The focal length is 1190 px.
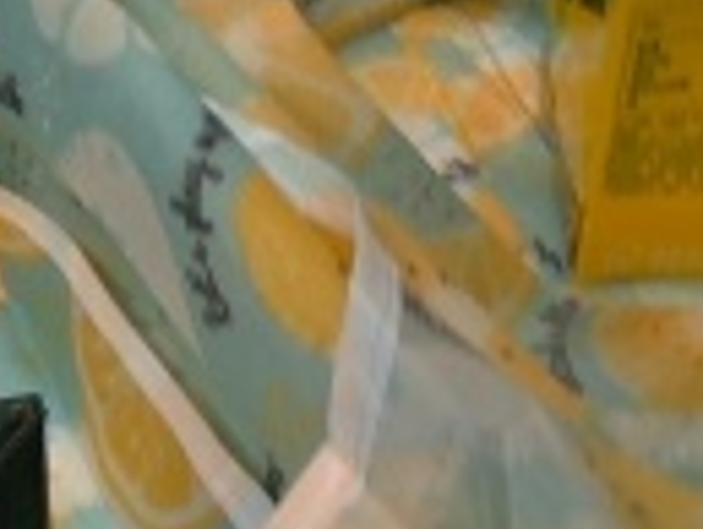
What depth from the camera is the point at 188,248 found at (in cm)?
15.8

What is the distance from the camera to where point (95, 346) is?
187mm

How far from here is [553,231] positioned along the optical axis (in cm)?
22.6

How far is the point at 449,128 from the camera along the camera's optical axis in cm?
24.2

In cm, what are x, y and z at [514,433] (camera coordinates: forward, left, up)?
(13.5, -1.9, -2.0)

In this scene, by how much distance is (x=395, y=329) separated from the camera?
0.455ft

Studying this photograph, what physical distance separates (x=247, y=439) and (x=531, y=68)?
0.424 feet

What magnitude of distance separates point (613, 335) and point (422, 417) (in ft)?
0.23

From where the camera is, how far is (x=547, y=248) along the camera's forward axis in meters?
0.22

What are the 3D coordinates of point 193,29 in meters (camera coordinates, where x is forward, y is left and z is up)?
(0.188, 0.024, 0.036)

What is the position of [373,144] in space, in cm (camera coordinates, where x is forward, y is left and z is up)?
(19.2, -0.4, 1.9)

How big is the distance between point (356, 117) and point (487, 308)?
0.04 m

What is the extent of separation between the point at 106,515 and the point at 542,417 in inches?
3.12

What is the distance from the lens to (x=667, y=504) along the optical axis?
14.0 centimetres

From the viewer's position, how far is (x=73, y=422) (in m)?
0.20

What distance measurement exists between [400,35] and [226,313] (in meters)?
0.12

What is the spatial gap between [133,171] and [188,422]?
0.04 m

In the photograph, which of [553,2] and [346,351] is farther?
[553,2]

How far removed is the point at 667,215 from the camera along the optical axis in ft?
0.67
